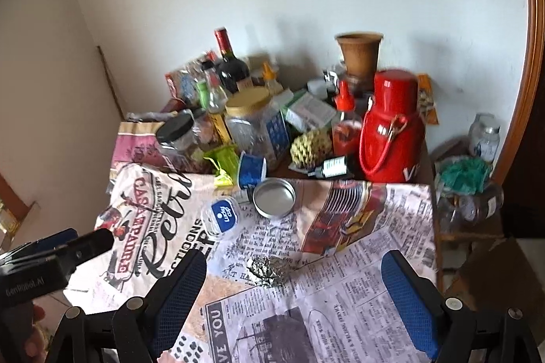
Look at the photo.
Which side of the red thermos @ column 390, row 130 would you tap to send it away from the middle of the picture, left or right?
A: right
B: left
B

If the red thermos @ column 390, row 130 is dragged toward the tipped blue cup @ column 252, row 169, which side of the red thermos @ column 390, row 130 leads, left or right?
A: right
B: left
B

